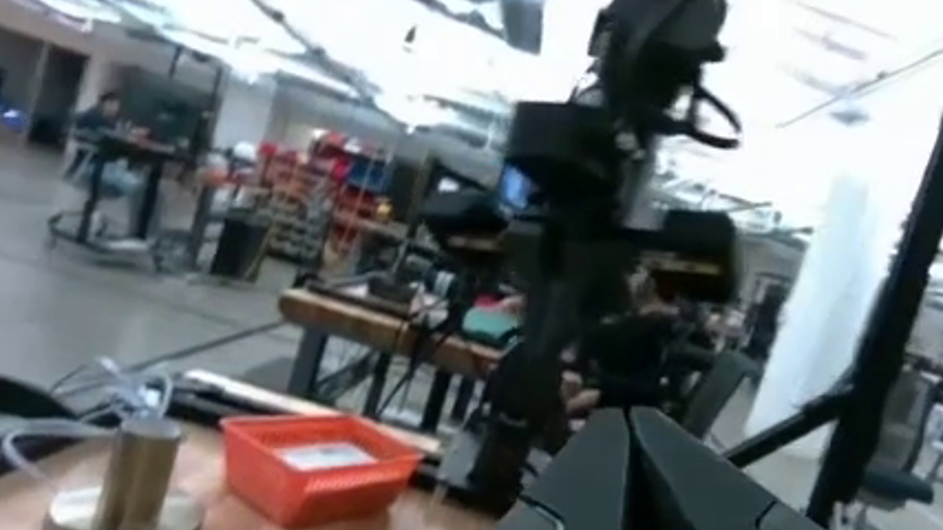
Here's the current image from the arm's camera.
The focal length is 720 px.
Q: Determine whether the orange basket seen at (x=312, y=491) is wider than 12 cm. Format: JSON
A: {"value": true}
